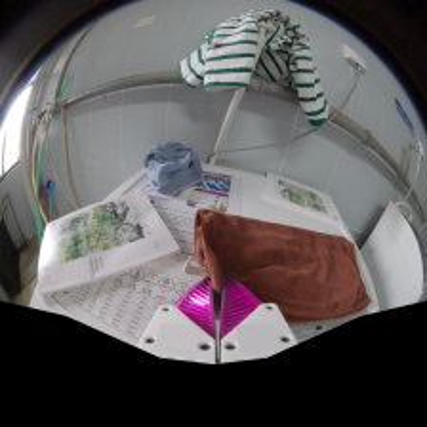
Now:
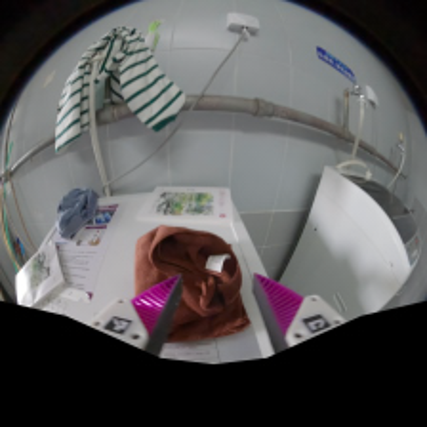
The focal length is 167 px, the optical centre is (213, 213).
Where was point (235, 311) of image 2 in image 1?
[363, 292]
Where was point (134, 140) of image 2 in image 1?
[261, 119]
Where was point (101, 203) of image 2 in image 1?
[206, 168]
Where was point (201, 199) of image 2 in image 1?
[314, 198]
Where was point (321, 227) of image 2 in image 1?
[376, 251]
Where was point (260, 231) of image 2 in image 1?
hidden
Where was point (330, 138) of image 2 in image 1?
[395, 178]
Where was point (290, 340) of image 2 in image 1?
on the gripper
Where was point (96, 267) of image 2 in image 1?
hidden
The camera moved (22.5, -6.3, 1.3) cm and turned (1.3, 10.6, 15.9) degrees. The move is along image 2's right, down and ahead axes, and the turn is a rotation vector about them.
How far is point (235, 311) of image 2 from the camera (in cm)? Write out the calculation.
In image 1: (363, 292)
Lens distortion: too large to triangulate
Depth by eye ≈ 19.6 cm
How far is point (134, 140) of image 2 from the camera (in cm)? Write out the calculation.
In image 1: (261, 119)
Lens distortion: too large to triangulate
Depth by eye ≈ 43.5 cm
